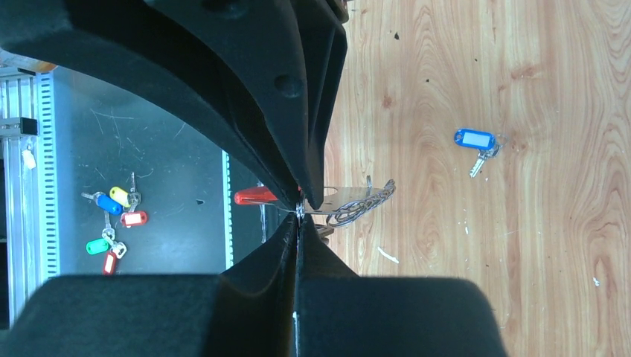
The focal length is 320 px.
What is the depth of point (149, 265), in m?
0.527
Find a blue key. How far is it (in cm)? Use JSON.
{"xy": [469, 137], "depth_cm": 40.6}
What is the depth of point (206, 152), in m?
0.498
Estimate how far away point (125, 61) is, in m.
0.071
